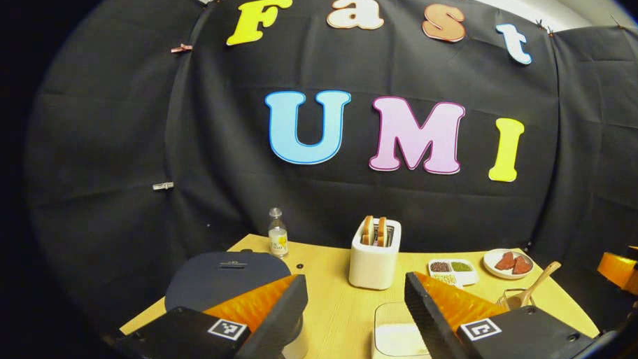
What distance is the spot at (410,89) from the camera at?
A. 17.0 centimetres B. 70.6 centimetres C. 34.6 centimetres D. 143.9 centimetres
B. 70.6 centimetres
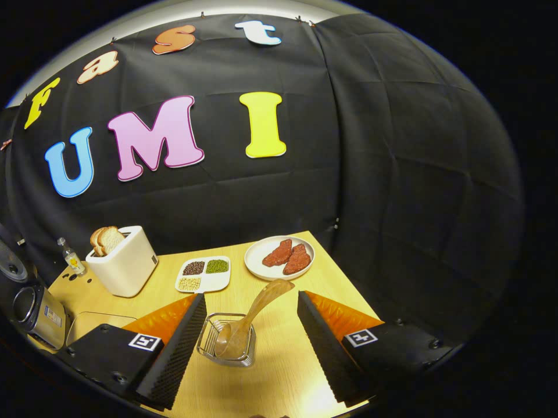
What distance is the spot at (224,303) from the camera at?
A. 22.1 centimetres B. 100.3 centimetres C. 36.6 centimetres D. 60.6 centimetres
C. 36.6 centimetres
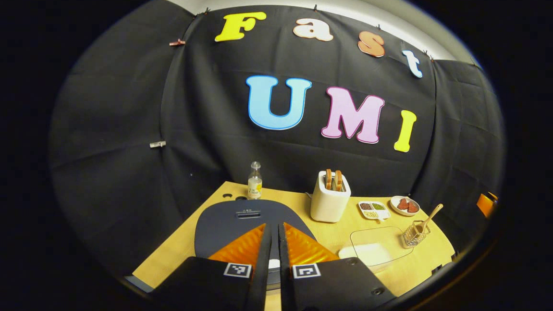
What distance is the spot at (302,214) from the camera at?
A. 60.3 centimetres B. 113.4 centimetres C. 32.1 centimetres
A. 60.3 centimetres
